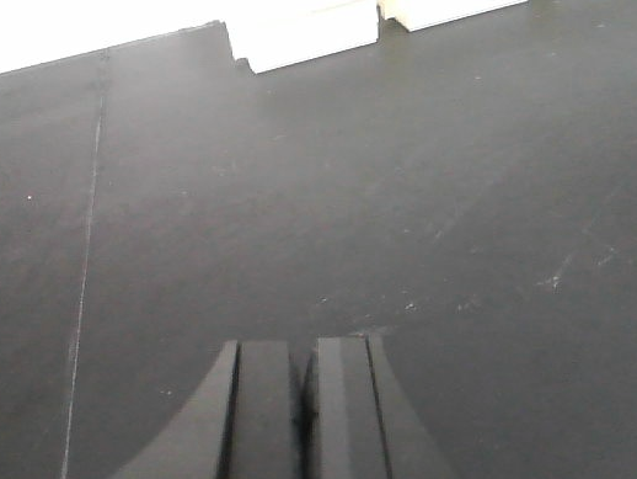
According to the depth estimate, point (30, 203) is 0.461 m from the camera.
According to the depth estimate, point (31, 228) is 0.433 m from the camera.
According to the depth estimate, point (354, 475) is 0.079 m from the camera.
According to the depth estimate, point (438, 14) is 0.603 m from the camera.
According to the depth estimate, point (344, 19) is 0.573 m from the camera.
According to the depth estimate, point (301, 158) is 0.448 m from the camera.
